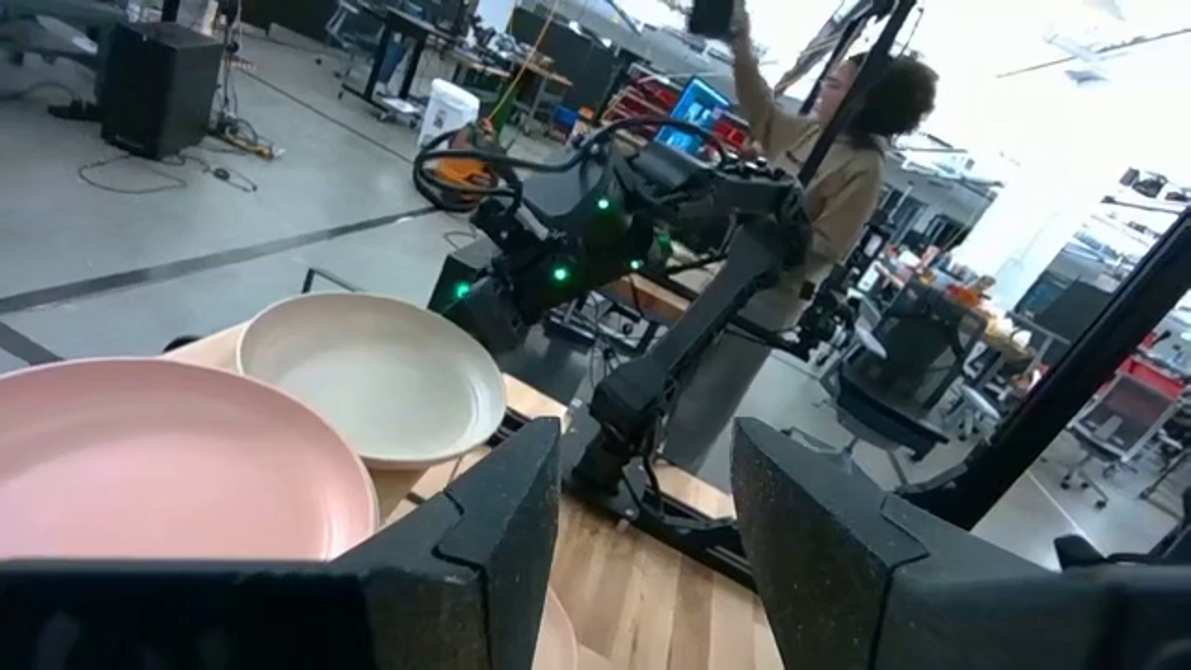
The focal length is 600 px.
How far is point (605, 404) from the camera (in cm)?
70.1
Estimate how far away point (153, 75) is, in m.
2.94
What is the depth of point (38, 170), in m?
2.46
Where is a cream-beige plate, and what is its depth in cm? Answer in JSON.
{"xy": [386, 369], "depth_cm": 51.1}
